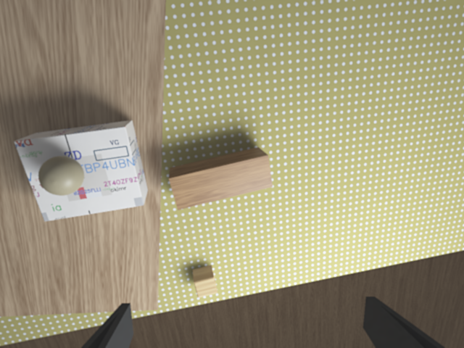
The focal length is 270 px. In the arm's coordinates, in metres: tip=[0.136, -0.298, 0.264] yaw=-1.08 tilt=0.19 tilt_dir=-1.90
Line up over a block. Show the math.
Block: at (220, 177)
Going straight down, the gripper lands at: (196, 143)
Error right in the image ≈ 0.024 m
Error up in the image ≈ -0.037 m
Image right, in the arm's axes = (cos(yaw), sin(yaw)) = (cos(-1.08), sin(-1.08)) = (0.471, -0.882)
Image up, in the arm's axes = (-sin(yaw), cos(yaw)) = (0.882, 0.471)
Move = error right × image right + error up × image up = 0.024 × (0.471, -0.882) + (-0.037) × (0.882, 0.471) = (-0.021, -0.039) m
New position = tip + move = (0.136, -0.298) + (-0.021, -0.039) = (0.115, -0.337) m
Length of the move = √((-0.021)² + (-0.039)²) = 0.044 m
Already lined up (within 0.02 m)? 0.044 ≥ 0.02, so no
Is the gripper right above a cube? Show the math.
Cube: at (204, 281)
Going straight down, the gripper lands at: (196, 143)
Error right in the image ≈ -0.002 m
Error up in the image ≈ -0.209 m
Image right, in the arm's axes = (cos(yaw), sin(yaw)) = (cos(-1.08), sin(-1.08)) = (0.471, -0.882)
Image up, in the arm's axes = (-sin(yaw), cos(yaw)) = (0.882, 0.471)
Move = error right × image right + error up × image up = -0.002 × (0.471, -0.882) + (-0.209) × (0.882, 0.471) = (-0.185, -0.097) m
New position = tip + move = (0.136, -0.298) + (-0.185, -0.097) = (-0.049, -0.395) m
Length of the move = √((-0.185)² + (-0.097)²) = 0.209 m
Lined up (within 0.02 m)? 0.209 ≥ 0.02, so no
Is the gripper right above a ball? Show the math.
Ball: at (61, 175)
Going straight down, the gripper lands at: (196, 143)
Error right in the image ≈ -0.144 m
Error up in the image ≈ -0.004 m
Image right, in the arm's axes = (cos(yaw), sin(yaw)) = (cos(-1.08), sin(-1.08)) = (0.471, -0.882)
Image up, in the arm's axes = (-sin(yaw), cos(yaw)) = (0.882, 0.471)
Move = error right × image right + error up × image up = -0.144 × (0.471, -0.882) + (-0.004) × (0.882, 0.471) = (-0.071, 0.125) m
New position = tip + move = (0.136, -0.298) + (-0.071, 0.125) = (0.065, -0.173) m
Length of the move = √((-0.071)² + 0.125²) = 0.144 m
Lined up (within 0.02 m)? 0.144 ≥ 0.02, so no
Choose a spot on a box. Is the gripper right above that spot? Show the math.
Box: at (99, 162)
Going straight down, the gripper lands at: (196, 143)
Error right in the image ≈ -0.117 m
Error up in the image ≈ -0.004 m
Image right, in the arm's axes = (cos(yaw), sin(yaw)) = (cos(-1.08), sin(-1.08)) = (0.471, -0.882)
Image up, in the arm's axes = (-sin(yaw), cos(yaw)) = (0.882, 0.471)
Move = error right × image right + error up × image up = -0.117 × (0.471, -0.882) + (-0.004) × (0.882, 0.471) = (-0.059, 0.101) m
New position = tip + move = (0.136, -0.298) + (-0.059, 0.101) = (0.077, -0.197) m
Length of the move = √((-0.059)² + 0.101²) = 0.117 m
Lined up (within 0.02 m)? 0.117 ≥ 0.02, so no
